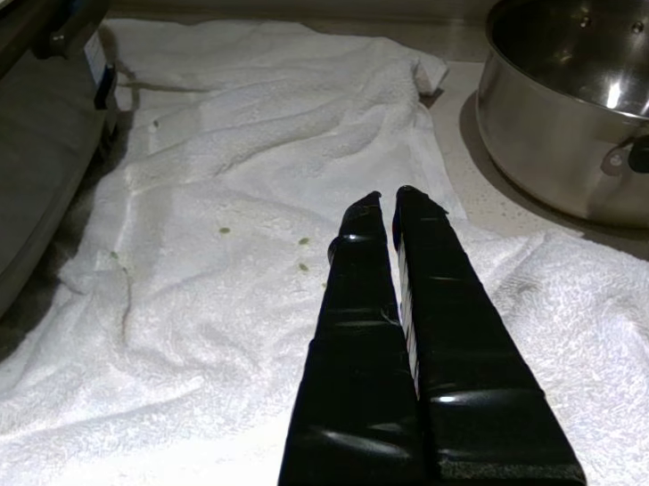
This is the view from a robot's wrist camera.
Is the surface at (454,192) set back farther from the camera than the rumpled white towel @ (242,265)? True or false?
True.
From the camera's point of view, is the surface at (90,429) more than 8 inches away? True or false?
True.
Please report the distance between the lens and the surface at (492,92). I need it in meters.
0.466
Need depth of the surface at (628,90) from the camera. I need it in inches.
21.2
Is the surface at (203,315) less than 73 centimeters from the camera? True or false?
True.
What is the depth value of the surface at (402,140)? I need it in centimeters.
53.6
